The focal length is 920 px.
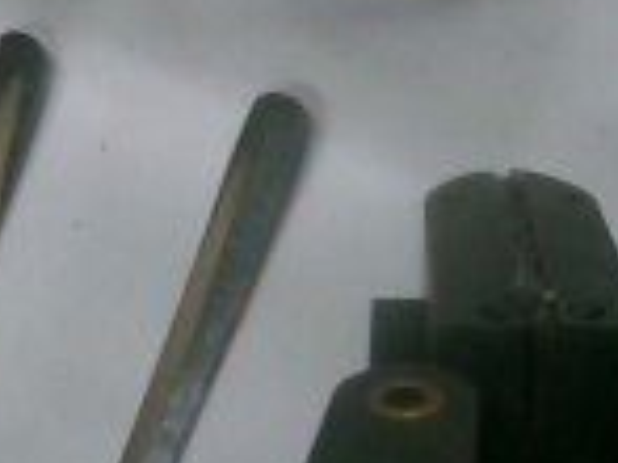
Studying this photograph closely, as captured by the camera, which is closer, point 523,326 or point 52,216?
point 523,326

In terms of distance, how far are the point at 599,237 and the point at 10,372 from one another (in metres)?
0.10

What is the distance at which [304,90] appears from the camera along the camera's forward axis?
13.2 cm

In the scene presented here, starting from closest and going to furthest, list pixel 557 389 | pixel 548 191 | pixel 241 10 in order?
1. pixel 557 389
2. pixel 548 191
3. pixel 241 10

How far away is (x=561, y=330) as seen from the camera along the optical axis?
7.6 cm

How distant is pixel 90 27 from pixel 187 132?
0.077 feet

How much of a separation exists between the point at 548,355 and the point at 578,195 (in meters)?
0.04

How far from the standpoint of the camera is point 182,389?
13.5cm

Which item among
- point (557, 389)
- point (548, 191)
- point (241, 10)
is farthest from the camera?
point (241, 10)

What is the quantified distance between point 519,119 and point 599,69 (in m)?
0.01

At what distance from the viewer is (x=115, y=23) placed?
142 mm

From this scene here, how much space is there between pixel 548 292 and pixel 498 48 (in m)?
0.05

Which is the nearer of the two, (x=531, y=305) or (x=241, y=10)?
(x=531, y=305)

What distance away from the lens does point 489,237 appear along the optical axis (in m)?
0.09

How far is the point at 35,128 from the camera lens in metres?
0.14

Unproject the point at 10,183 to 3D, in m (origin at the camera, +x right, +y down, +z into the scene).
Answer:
(-0.045, -0.008, 0.146)

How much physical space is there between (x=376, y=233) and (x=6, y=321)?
59mm

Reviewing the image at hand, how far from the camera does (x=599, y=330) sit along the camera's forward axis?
75 millimetres

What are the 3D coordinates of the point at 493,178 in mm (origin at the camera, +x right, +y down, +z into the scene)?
(25, -7, 122)

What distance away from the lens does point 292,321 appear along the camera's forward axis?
131 millimetres

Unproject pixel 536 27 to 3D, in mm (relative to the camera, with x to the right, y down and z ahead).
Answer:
(31, -28, 121)

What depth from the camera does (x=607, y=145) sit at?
0.12 m
